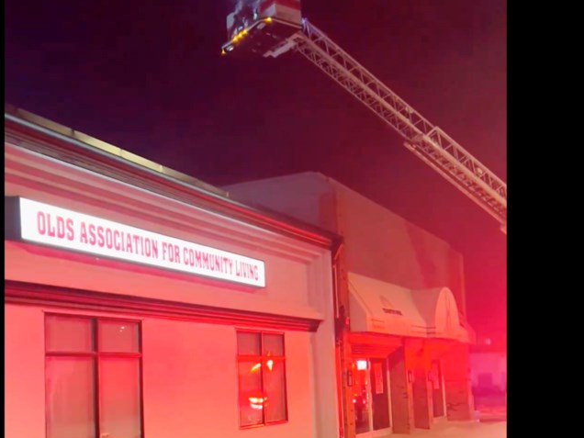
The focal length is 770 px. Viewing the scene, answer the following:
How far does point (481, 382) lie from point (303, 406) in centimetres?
2773

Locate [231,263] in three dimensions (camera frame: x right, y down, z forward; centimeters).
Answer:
(-108, 79, 1393)

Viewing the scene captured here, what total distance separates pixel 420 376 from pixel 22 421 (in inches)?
658

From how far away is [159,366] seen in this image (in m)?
11.9

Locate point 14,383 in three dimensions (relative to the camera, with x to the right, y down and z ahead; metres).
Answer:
(-3.29, 1.95, 9.19)

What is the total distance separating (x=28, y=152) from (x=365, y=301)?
11.7m

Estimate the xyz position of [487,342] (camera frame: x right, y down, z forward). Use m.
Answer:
(9.81, 6.23, 38.99)

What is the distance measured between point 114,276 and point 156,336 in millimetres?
1392

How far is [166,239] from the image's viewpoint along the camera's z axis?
12151mm

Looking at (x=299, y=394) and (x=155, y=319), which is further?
(x=299, y=394)

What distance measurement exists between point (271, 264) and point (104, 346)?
5.48 meters

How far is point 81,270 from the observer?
10443 mm

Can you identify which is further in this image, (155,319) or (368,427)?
(368,427)

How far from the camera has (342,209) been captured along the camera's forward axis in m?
20.6

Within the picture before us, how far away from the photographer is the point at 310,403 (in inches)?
651

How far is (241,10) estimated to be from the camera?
18899 mm

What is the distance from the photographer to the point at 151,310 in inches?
466

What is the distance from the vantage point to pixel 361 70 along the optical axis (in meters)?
21.8

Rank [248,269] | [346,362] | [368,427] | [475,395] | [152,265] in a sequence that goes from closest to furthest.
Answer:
[152,265]
[248,269]
[346,362]
[368,427]
[475,395]

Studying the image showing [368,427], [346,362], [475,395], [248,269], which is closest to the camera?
[248,269]

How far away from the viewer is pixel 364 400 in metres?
20.5

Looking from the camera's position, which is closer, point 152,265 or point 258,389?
point 152,265

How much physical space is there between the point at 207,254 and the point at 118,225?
2.36 meters
